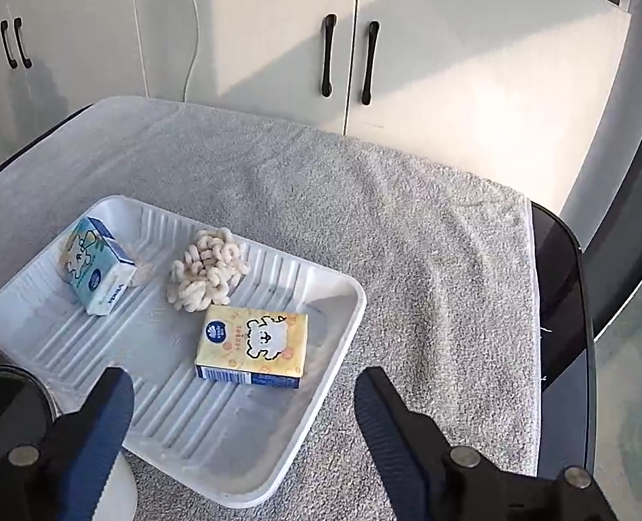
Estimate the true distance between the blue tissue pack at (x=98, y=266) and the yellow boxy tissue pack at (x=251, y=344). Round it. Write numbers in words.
fourteen centimetres
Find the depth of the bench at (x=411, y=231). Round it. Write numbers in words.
forty-three centimetres
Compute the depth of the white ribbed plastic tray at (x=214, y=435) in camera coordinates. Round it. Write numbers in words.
twenty-five centimetres
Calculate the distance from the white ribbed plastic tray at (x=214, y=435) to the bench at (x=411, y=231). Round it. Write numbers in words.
twenty-eight centimetres
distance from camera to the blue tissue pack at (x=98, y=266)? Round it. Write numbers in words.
thirty centimetres
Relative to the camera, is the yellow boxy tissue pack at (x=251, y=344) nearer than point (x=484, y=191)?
yes
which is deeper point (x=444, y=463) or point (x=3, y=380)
point (x=3, y=380)
